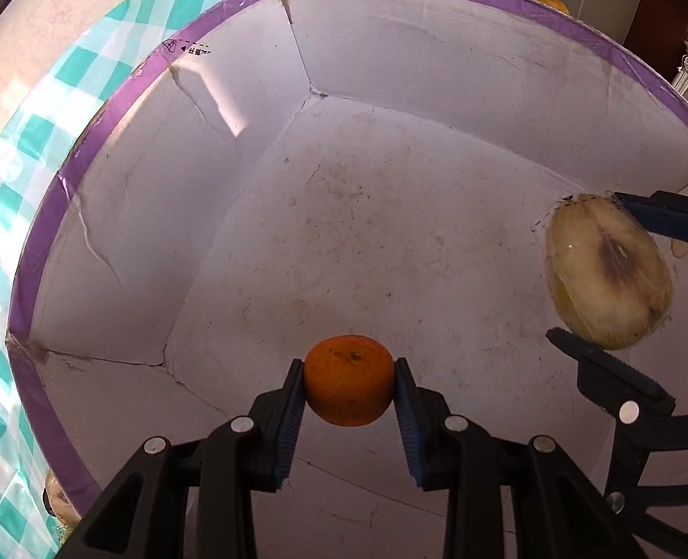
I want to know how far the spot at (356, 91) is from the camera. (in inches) Approximately 7.7 inches.
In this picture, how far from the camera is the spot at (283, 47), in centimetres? Approximately 14.9 centimetres.
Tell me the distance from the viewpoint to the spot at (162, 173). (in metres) Approximately 0.135 metres.
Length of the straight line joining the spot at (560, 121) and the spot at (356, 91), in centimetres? Approximately 14.8 centimetres.
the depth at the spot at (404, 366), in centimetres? Approximately 10.7 centimetres.
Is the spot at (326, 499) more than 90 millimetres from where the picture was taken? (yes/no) Yes.
